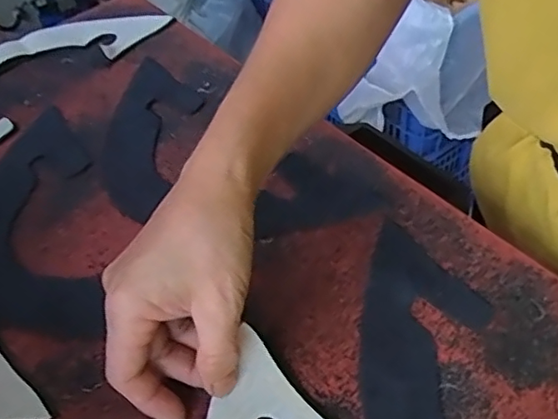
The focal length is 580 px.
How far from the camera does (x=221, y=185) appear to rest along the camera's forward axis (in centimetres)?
28.2

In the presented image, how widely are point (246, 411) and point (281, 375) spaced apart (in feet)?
0.086

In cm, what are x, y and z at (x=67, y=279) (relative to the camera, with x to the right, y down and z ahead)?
(-13.9, 4.6, 38.0)

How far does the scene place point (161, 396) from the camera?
0.982 ft

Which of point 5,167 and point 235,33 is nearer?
point 5,167

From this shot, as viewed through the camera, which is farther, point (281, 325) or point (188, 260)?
point (281, 325)

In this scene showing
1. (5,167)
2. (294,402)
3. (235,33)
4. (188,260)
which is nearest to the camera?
(188,260)

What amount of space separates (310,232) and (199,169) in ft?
0.397

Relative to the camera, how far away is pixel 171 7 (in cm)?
121.7

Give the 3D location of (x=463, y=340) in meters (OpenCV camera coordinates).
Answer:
(0.105, 0.075, 0.321)

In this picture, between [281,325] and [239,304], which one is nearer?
[239,304]

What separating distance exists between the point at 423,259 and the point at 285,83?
0.142 metres

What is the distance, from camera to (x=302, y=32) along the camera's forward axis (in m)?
0.323

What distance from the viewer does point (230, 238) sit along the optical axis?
0.278 m

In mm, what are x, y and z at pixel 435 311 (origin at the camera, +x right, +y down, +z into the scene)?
(92, 61, 334)

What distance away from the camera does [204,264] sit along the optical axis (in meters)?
0.273

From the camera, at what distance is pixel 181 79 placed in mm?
497

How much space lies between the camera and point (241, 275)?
0.281m

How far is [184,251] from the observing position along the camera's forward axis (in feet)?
0.887

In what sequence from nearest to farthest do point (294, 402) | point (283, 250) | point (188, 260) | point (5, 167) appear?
point (188, 260), point (294, 402), point (283, 250), point (5, 167)

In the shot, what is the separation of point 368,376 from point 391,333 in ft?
0.098

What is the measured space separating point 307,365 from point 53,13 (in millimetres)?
1546

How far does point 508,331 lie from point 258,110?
0.613 ft
